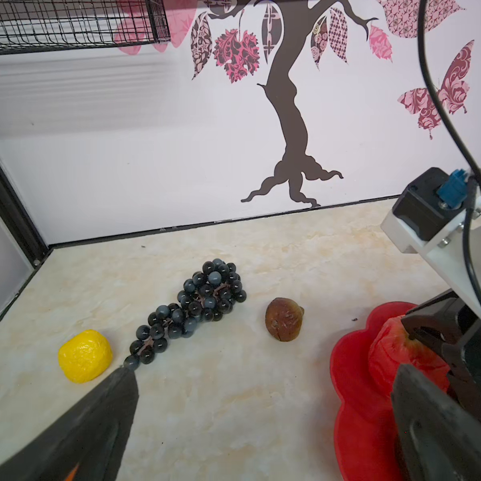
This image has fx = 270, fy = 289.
* **sensor-to-red apple at (391, 353) distance:** 253 millimeters
* **lateral gap from the gripper to the red apple at (391, 353):** right: 124 millimeters
